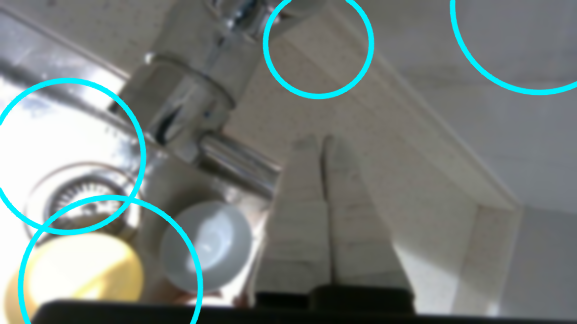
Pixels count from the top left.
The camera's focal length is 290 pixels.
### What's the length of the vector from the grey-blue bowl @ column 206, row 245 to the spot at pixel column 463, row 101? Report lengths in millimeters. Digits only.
334

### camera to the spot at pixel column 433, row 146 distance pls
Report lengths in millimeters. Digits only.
292

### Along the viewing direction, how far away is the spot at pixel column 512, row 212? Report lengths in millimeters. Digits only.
372

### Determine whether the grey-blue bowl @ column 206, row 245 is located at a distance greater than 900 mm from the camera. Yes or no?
no

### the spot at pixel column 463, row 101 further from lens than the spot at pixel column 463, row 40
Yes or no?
yes

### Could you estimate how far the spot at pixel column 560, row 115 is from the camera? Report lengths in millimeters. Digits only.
203

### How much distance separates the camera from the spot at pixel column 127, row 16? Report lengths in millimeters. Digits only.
159

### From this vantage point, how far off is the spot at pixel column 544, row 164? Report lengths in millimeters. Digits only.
266

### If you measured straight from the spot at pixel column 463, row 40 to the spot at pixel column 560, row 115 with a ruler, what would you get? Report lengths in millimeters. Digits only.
99

